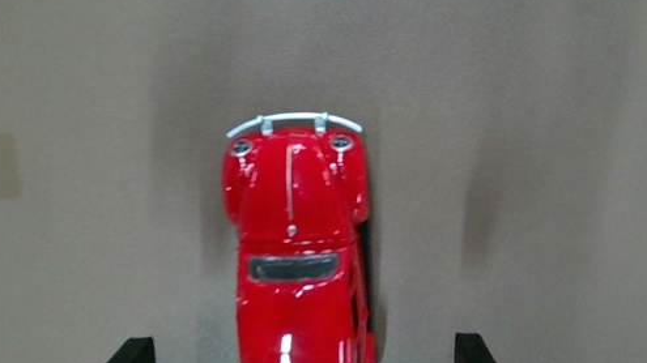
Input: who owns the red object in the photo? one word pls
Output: Unknown
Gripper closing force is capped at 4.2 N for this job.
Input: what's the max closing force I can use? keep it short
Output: 4.2 N
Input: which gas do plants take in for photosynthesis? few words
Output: Carbon dioxide
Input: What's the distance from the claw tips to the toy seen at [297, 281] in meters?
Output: That's about 0.030 meters.
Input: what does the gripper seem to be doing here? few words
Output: Lining up to grasp a toy car
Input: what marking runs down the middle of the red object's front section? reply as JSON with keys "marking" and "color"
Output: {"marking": "thin line", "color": "silver"}
